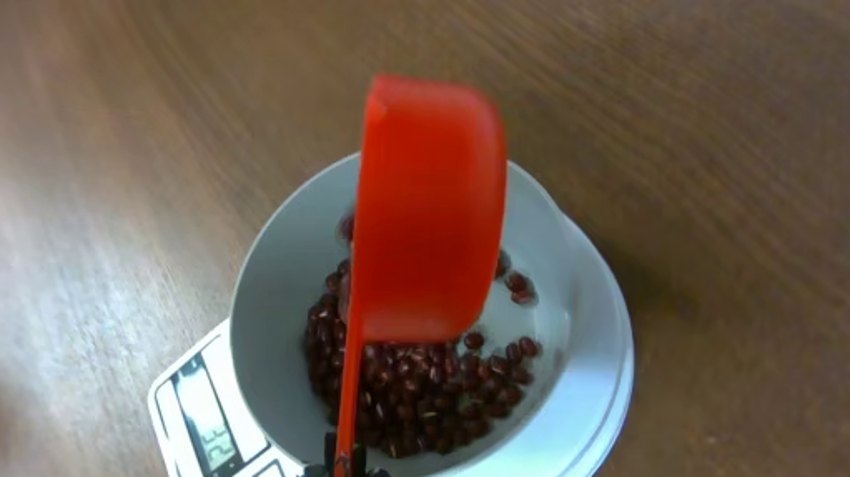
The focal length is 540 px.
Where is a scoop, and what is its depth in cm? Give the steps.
Position in the image: (429, 215)
Edge pixels: (351, 276), (487, 290)
Size in pixels = √((487 − 351)² + (290 − 276)²) = 137 px
Real size ≈ 2.9 cm
Depth = focal length × real size / size in pixels = 540 × 2.9 / 137 = 11.4 cm
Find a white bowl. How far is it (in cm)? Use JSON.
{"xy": [296, 251], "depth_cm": 21.4}
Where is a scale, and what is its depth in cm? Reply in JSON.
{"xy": [233, 474], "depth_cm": 25.0}
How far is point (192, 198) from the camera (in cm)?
35.7
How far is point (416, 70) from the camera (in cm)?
32.2
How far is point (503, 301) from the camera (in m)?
0.20
